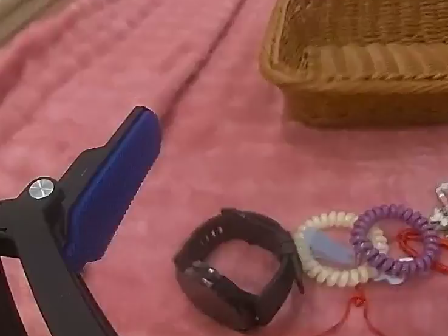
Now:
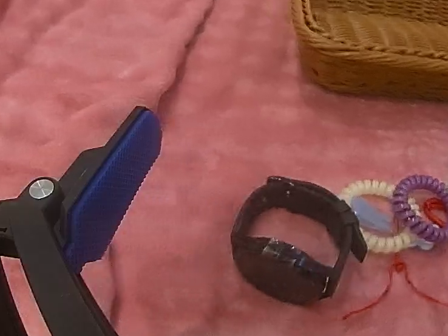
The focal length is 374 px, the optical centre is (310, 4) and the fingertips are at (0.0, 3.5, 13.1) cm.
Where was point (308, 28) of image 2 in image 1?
[271, 67]
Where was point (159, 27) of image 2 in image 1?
[155, 79]
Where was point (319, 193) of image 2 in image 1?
[265, 223]
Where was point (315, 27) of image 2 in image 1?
[278, 65]
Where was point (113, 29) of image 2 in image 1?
[114, 84]
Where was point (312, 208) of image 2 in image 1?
[265, 239]
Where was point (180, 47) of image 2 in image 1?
[168, 97]
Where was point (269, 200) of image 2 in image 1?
[226, 231]
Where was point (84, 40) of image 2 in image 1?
[88, 96]
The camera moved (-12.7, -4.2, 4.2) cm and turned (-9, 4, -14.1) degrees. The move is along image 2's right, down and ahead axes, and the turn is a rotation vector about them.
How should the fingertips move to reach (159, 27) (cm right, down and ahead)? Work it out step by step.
Match in image 1: (155, 79)
Lens distortion: too large to triangulate
Estimated depth ≈ 30.2 cm
Right of the camera ≈ -12.9 cm
Down from the camera ≈ 1.9 cm
Offset = (right, down, depth) - fingertips = (-12.9, 1.9, 30.2) - (0.0, 3.5, 13.1) = (-12.9, -1.6, 17.1) cm
Would the fingertips close on that exact spot? no
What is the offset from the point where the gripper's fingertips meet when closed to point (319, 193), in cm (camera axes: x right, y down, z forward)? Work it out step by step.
Match in image 1: (265, 223)
Lens distortion: too large to triangulate
Estimated depth ≈ 18.5 cm
Right of the camera ≈ 0.5 cm
Down from the camera ≈ 10.3 cm
Offset = (right, down, depth) - fingertips = (0.5, 10.3, 18.5) - (0.0, 3.5, 13.1) = (0.5, 6.8, 5.4) cm
Would the fingertips close on that exact spot? no
